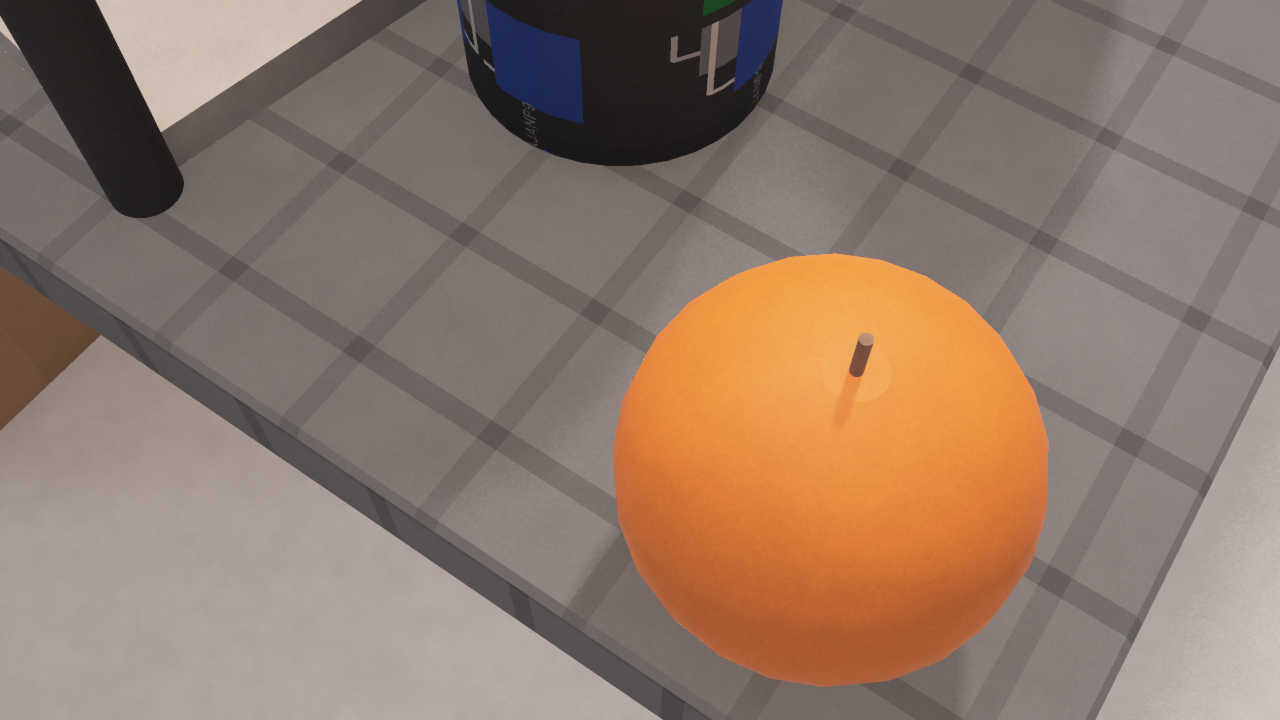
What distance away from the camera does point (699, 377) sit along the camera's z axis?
8.46 inches

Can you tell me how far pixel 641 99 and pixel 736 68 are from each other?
2.6 cm

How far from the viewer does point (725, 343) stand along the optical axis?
21.6cm

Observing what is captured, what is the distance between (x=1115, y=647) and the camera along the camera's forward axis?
26.2 centimetres

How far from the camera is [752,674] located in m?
0.258

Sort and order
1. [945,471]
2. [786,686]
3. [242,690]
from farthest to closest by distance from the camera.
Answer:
[242,690] > [786,686] > [945,471]

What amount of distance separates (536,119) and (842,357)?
13.1 centimetres

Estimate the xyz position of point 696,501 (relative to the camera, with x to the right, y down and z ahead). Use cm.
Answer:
(0.9, 2.4, 21.0)

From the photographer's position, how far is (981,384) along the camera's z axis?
0.697 feet

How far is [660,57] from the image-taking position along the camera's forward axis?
0.936ft

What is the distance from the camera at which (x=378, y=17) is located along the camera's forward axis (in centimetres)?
34.4

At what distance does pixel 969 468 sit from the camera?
205 millimetres

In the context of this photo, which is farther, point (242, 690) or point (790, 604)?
point (242, 690)

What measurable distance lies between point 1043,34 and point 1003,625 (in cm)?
17.4

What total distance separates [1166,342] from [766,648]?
0.144m

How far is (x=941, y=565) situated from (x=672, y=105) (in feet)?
0.463

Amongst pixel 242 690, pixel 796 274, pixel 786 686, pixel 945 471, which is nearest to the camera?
pixel 945 471

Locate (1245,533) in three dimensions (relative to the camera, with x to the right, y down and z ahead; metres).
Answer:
(0.609, 0.175, 1.258)

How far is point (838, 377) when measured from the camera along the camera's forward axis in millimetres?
207

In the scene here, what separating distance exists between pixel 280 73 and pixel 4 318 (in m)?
1.046

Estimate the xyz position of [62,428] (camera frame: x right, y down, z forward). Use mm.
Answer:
(-604, 72, 1308)

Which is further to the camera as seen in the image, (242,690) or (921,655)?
(242,690)
